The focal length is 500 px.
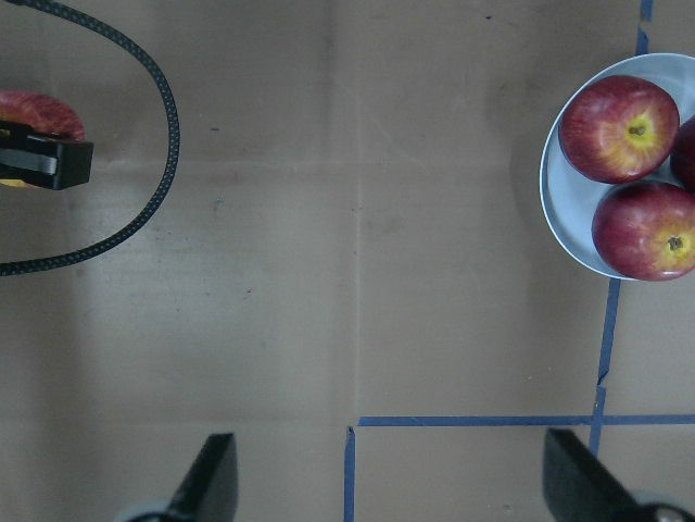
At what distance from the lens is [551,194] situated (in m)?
0.421

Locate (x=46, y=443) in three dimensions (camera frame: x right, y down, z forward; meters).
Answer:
(-0.287, 0.171, 0.475)

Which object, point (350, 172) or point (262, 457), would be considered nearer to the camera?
point (350, 172)

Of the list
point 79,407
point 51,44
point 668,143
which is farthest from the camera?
point 79,407

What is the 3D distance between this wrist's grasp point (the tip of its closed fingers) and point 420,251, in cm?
29.3

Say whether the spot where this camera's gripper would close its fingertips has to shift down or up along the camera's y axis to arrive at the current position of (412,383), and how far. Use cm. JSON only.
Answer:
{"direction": "down", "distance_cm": 5.4}

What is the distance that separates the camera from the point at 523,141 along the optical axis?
421 millimetres

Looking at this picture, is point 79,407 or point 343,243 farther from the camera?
point 79,407

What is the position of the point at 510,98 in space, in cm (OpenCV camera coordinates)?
(13.3, -13.5, 41.3)

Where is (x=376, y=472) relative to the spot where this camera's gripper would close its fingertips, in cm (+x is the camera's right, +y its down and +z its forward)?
(1.4, 14.6, 32.9)

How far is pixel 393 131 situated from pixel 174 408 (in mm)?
321

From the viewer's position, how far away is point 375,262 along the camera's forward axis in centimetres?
44.2

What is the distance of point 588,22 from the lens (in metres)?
0.401

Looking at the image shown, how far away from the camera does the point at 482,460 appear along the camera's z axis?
1.601 ft

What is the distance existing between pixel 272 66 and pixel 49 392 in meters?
0.355

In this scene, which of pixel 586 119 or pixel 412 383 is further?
pixel 412 383

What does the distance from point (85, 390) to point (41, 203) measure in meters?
0.173

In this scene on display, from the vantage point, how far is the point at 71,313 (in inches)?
17.65

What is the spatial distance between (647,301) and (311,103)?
0.346 meters

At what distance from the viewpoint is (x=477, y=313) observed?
1.490ft

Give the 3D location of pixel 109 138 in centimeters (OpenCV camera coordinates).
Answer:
(-19.8, -10.3, 41.6)

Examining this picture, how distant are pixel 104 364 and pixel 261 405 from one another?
0.482ft

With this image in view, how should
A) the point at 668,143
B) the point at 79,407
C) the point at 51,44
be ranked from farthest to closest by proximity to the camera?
the point at 79,407
the point at 51,44
the point at 668,143

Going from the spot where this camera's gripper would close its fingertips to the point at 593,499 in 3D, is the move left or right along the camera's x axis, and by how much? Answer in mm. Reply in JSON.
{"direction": "right", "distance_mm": 44}

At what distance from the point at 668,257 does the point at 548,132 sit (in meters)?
0.134

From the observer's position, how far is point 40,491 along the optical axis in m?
0.486

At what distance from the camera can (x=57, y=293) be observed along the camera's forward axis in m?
0.444
